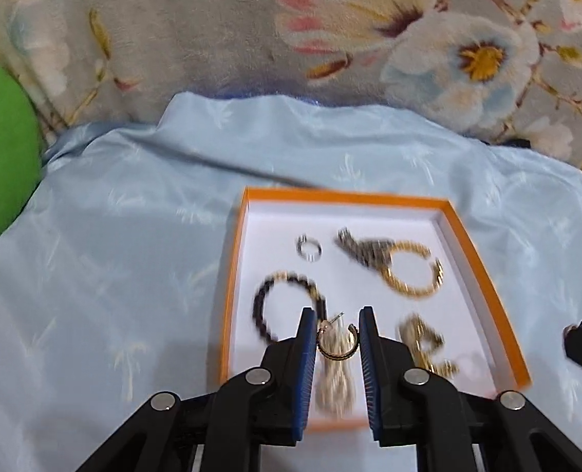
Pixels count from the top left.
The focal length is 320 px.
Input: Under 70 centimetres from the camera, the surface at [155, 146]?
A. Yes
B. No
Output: A
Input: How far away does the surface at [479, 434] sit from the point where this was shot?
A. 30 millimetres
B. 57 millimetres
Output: B
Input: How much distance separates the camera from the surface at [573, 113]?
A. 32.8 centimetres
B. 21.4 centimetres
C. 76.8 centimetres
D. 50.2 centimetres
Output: A
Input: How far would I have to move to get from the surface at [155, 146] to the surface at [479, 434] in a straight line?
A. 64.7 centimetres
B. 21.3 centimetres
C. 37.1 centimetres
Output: C
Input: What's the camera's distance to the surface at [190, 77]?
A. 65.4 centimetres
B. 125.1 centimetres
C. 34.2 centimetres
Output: C
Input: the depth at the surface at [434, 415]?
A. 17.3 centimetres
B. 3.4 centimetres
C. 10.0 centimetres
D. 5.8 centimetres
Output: D
